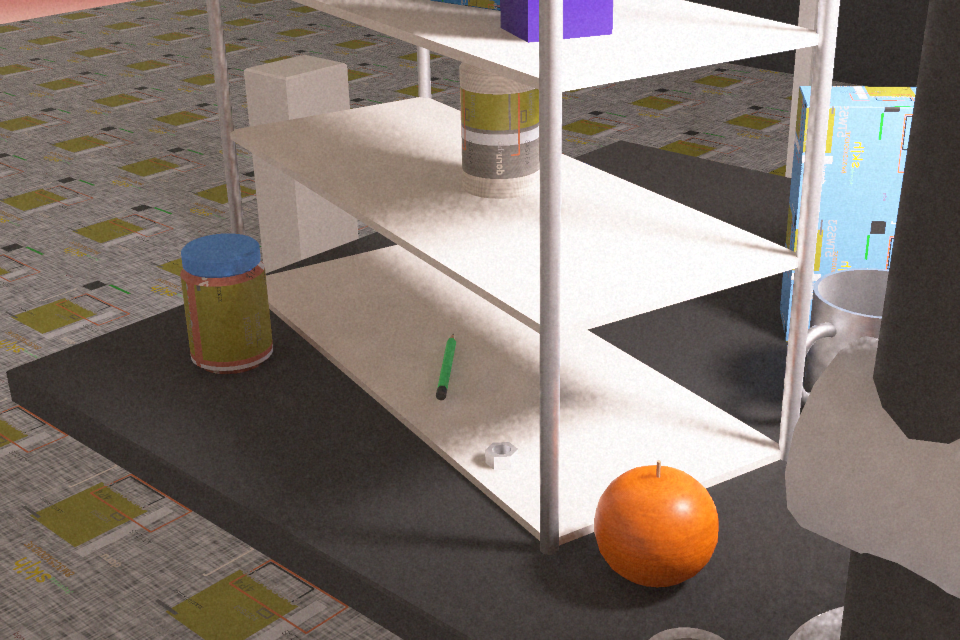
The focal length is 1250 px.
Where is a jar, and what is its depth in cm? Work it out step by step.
Location: (226, 303)
Edges: (217, 234), (235, 372)
Size in pixels = √((235 − 217)² + (372 − 234)²) = 139 px
Physical size ≈ 11.0 cm
Distance from the camera = focal length × physical size ÷ size in pixels = 1250 × 11.0 ÷ 139 = 98.9 cm
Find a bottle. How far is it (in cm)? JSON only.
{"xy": [498, 135], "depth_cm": 88.7}
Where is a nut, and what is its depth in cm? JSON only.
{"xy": [501, 456], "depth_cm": 83.3}
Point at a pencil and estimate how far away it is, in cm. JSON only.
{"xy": [446, 368], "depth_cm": 95.8}
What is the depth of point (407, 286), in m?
1.12
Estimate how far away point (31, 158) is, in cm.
357.5
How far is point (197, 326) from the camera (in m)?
0.97
